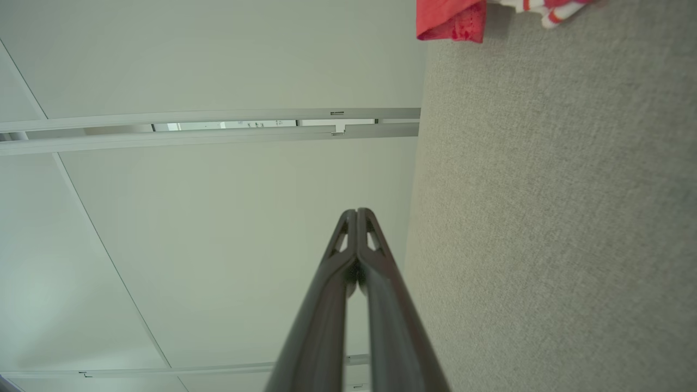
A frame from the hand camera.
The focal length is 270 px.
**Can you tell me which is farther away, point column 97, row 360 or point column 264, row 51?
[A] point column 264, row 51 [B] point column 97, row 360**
[B] point column 97, row 360

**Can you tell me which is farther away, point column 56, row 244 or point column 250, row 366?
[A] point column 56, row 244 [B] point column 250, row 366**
[B] point column 250, row 366

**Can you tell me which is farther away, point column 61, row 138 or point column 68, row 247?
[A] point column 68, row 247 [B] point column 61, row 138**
[A] point column 68, row 247

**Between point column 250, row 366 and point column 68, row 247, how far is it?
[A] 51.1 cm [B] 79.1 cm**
[B] 79.1 cm

